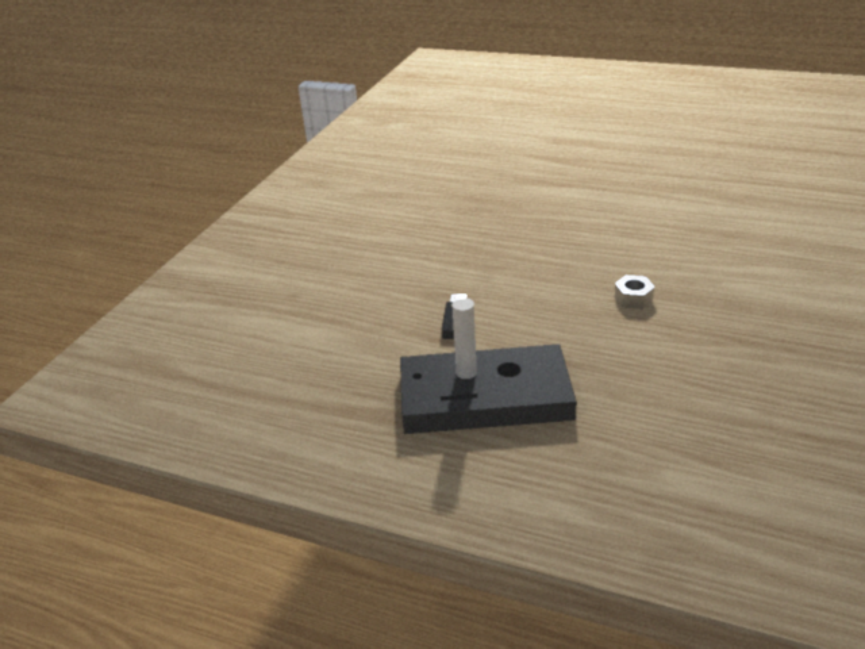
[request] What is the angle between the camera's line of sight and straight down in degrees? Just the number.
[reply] 54
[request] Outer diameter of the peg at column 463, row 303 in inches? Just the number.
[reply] 0.6
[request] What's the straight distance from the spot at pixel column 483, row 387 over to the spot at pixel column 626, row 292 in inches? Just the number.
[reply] 6.2
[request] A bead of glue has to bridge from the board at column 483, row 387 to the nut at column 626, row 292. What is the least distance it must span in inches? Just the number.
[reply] 3.3
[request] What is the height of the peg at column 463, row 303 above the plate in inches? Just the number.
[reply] 2.2
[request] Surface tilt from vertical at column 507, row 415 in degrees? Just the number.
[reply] 0
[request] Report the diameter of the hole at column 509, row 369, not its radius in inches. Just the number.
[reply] 0.7
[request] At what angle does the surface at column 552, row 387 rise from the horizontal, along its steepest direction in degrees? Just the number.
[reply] 0
